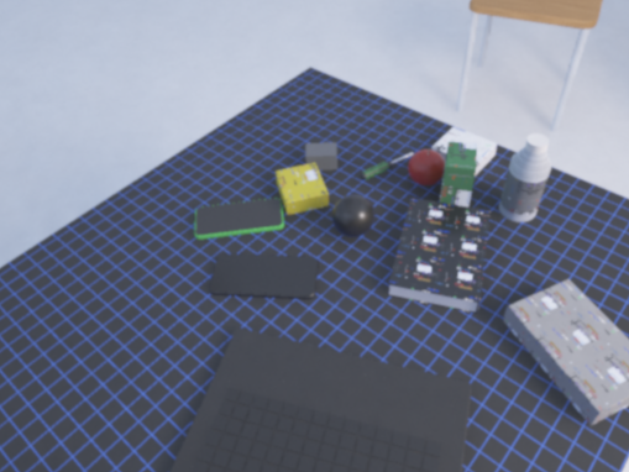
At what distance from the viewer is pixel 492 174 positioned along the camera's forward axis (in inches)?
37.61

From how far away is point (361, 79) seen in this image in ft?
8.31

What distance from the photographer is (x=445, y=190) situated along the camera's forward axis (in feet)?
2.83

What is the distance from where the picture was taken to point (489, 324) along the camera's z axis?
753 mm

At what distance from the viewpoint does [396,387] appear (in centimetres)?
68.5

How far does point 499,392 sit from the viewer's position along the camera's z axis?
2.253 ft

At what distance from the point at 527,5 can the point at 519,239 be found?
1.45 metres

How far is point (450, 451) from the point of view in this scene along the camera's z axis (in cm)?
62.9

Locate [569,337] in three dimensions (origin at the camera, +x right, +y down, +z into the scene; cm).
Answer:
(31.7, 12.7, 69.4)

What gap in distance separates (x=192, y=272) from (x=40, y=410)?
26.8 centimetres

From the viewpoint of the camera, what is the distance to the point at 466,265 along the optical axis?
791mm

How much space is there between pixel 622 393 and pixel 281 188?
1.830ft

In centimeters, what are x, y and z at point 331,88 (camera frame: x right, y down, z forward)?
(3.6, -31.1, 116.3)

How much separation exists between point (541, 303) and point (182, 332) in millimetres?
485

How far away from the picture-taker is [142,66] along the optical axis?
2716 millimetres

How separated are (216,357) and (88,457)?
18.8cm

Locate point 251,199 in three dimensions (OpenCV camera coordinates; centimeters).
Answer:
(-10.7, -6.2, 94.4)
